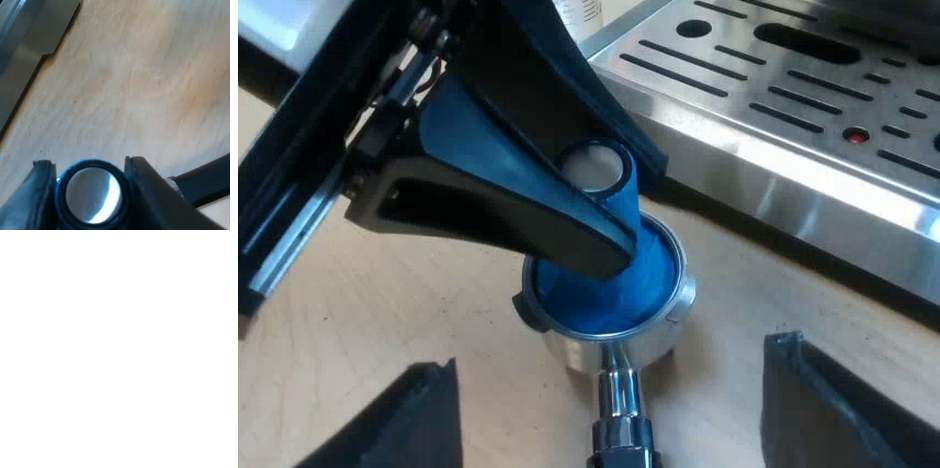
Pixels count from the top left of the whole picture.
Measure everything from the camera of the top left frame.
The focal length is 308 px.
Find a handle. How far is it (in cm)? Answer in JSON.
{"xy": [212, 181], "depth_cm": 18.1}
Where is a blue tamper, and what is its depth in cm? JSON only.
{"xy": [92, 194], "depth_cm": 9.9}
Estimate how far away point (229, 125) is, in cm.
22.5
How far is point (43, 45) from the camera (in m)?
0.236
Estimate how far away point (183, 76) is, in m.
0.245
